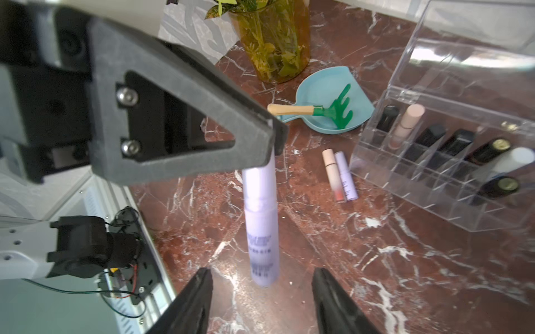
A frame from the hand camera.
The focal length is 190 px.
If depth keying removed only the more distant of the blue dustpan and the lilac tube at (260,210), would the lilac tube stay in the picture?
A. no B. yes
B.
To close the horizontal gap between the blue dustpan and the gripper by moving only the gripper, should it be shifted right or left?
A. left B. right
B.
